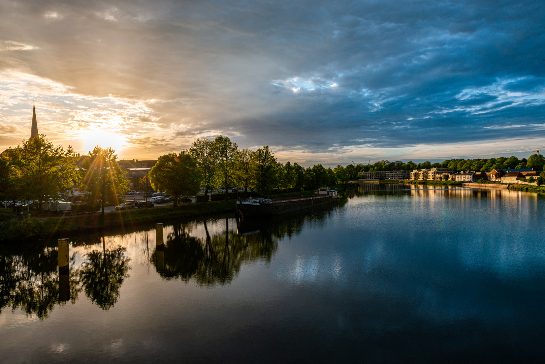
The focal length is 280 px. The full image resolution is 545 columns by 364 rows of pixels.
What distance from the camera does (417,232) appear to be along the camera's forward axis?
3828cm

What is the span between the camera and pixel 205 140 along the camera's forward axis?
6969 centimetres

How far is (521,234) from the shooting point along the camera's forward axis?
117 ft

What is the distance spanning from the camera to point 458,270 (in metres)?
22.7

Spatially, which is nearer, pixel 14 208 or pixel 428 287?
pixel 428 287

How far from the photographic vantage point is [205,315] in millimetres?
15445

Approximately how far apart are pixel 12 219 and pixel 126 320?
31112 mm

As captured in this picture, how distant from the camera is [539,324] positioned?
14352mm

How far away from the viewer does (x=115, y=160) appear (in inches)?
1784

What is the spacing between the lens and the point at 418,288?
19.0m

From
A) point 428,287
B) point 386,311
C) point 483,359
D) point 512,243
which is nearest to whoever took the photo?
point 483,359

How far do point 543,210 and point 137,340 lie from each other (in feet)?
252

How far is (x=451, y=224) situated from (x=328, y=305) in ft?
119

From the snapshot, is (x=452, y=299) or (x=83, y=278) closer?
(x=452, y=299)

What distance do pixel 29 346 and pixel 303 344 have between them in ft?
40.9

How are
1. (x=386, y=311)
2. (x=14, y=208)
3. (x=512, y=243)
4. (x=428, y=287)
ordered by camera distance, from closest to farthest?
(x=386, y=311), (x=428, y=287), (x=512, y=243), (x=14, y=208)

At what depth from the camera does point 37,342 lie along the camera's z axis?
13.2 m

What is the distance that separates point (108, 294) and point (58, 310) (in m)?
2.83

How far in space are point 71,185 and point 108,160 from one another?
641cm

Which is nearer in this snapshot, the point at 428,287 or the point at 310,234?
the point at 428,287

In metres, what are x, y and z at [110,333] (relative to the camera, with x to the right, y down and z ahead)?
(-7.95, 7.43, 13.89)

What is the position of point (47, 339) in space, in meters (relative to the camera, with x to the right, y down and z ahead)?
(-10.73, 7.49, 13.45)

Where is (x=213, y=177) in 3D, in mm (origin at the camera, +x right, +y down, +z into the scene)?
(-13965, -989, 66312)
